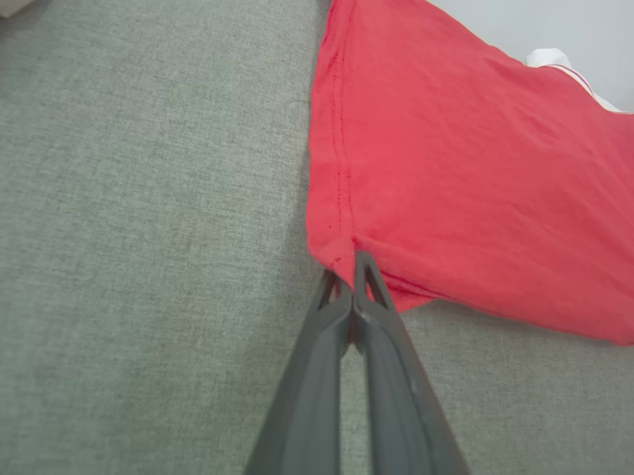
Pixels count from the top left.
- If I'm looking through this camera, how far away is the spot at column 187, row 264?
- Approx. 119 millimeters.
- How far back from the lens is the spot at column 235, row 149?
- Approx. 146 millimeters.
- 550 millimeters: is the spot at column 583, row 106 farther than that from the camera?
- Nope.
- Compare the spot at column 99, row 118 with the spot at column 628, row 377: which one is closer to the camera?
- The spot at column 99, row 118.
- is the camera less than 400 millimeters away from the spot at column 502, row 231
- Yep.
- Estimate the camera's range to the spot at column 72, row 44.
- Approx. 150 millimeters.
